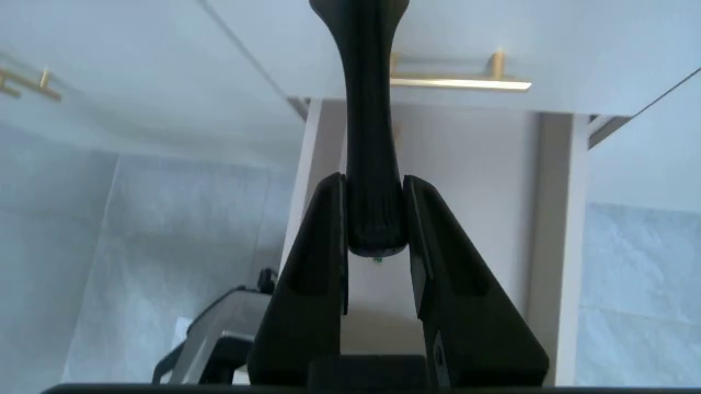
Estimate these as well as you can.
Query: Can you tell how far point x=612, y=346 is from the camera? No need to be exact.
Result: 0.84 meters.
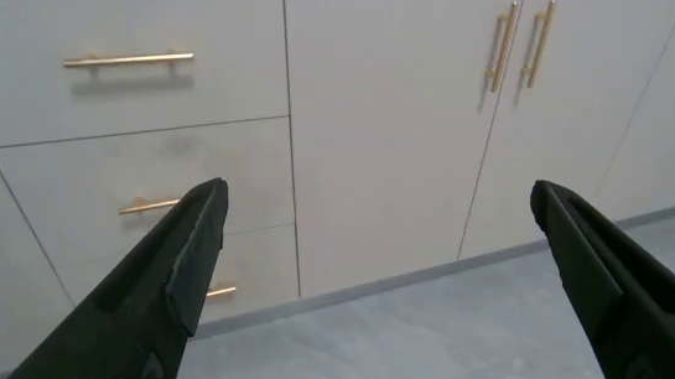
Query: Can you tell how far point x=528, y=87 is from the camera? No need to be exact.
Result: 0.78 meters.
